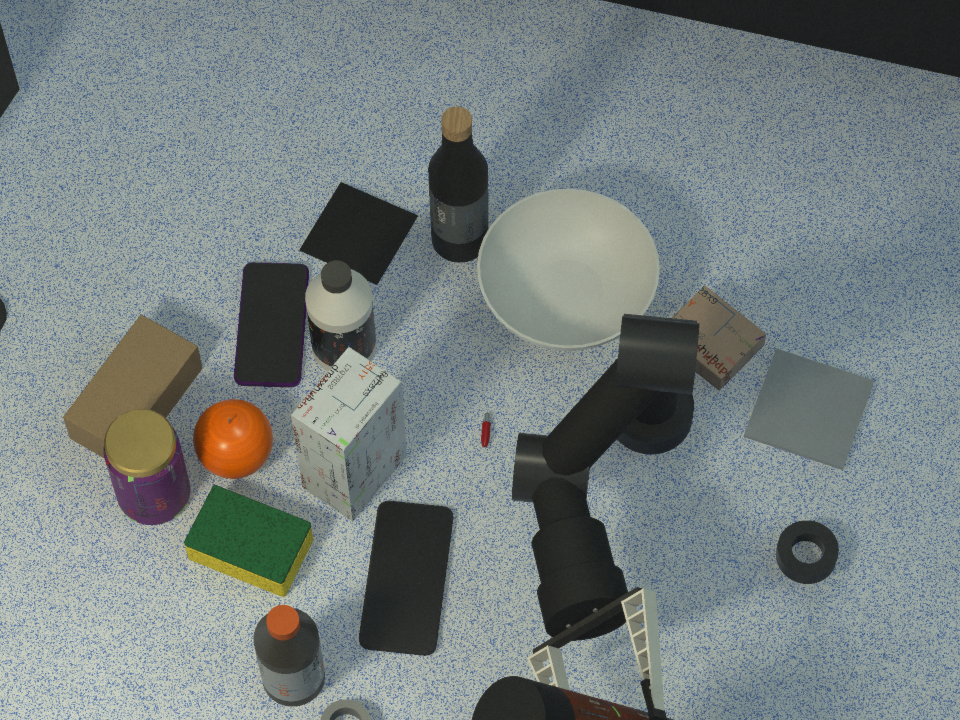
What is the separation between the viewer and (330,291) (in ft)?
8.792

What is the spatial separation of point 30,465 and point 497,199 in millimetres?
561

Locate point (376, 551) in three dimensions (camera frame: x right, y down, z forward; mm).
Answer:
(-102, 188, 2699)

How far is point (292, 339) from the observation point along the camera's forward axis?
9.211 ft

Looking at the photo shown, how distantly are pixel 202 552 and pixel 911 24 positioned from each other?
3.058ft

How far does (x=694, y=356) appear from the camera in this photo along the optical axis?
8.135ft

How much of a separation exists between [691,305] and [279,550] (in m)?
0.494

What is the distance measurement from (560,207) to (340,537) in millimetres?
421

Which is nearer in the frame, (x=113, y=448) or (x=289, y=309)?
(x=113, y=448)

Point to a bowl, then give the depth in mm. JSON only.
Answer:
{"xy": [567, 268], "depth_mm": 2848}

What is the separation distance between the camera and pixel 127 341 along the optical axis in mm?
2759

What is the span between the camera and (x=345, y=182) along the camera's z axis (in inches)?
114.25

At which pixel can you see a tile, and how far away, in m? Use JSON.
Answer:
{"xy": [809, 409], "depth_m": 2.769}

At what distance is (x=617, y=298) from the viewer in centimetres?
282.8

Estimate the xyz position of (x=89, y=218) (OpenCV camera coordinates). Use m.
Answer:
(-0.410, -0.149, 2.884)

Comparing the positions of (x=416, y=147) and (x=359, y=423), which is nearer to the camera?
(x=359, y=423)

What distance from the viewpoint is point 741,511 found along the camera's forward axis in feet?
8.939

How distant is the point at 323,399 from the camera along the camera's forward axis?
259.9cm

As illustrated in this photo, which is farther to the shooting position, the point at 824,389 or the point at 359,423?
the point at 824,389
